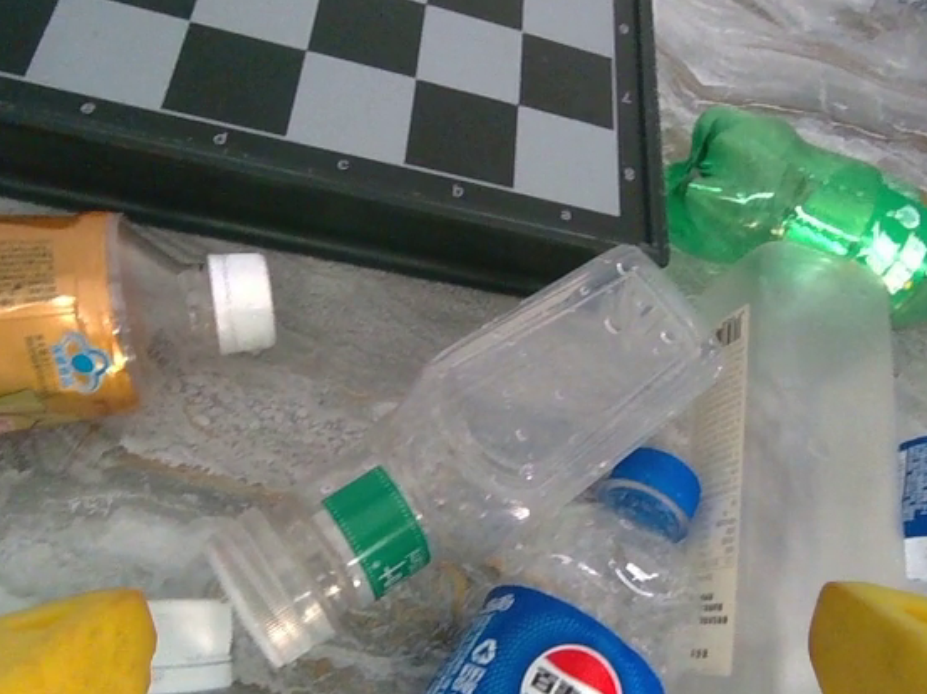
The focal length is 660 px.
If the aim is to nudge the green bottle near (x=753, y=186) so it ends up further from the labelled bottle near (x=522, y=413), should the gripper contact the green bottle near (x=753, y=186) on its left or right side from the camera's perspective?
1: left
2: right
1
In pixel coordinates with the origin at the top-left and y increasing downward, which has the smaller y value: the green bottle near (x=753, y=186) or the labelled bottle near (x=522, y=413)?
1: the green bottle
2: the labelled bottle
1
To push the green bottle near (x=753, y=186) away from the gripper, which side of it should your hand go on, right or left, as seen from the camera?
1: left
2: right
1
